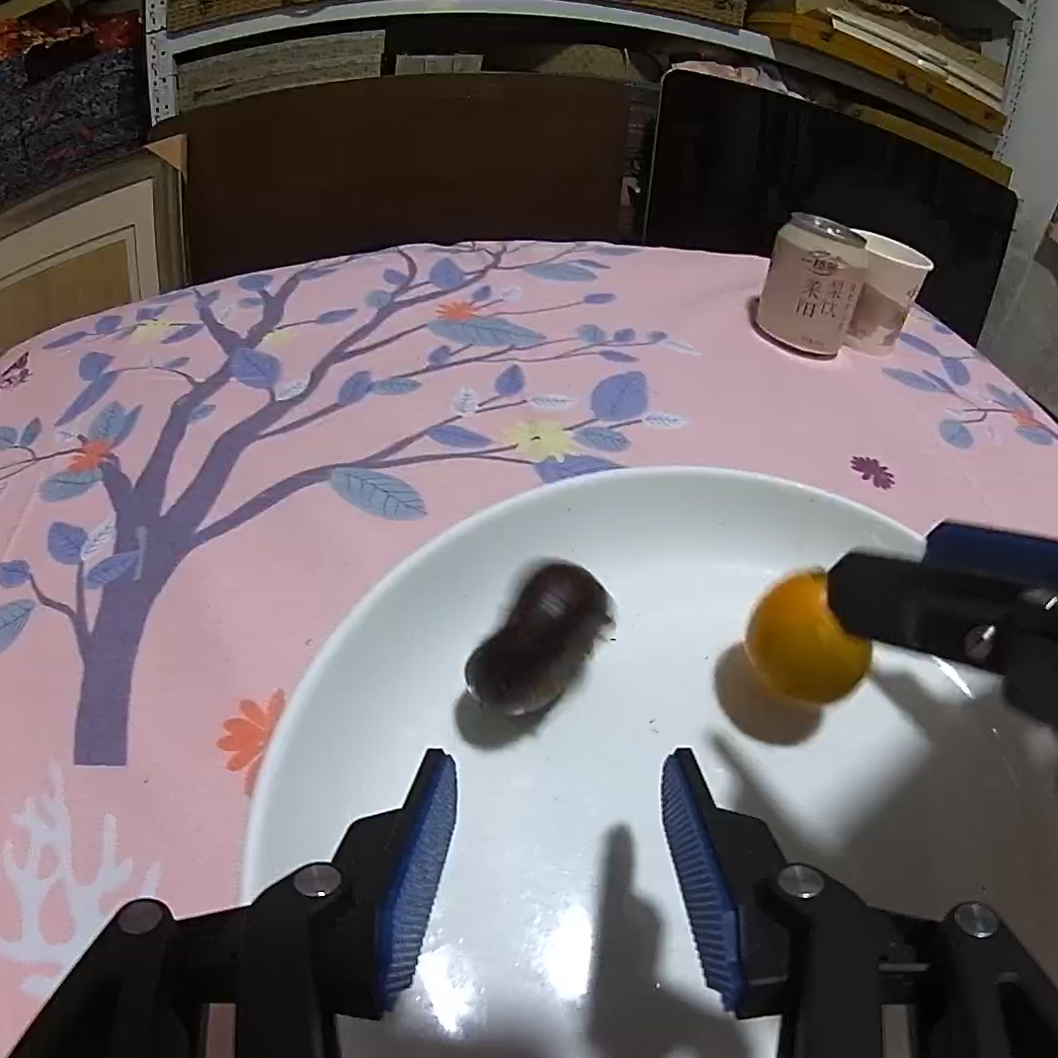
1. A shout from the camera bounces off each object. Which of the paper cup or the dark purple-brown fruit located at 546,637 sends its echo back slower?
A) the paper cup
B) the dark purple-brown fruit
A)
2. With col = 1 - int(2 * x / width), which index would the paper cup get, column 1 or column 0?
A) column 1
B) column 0
B)
3. If this image were rotated 180 degrees, on which side of the dark purple-brown fruit located at 546,637 would the paper cup be, left or right?
A) right
B) left
B)
4. If a cord tied at the lens exactly reached the dark purple-brown fruit located at 546,637, would it be too short for the paper cup?
A) yes
B) no
A)
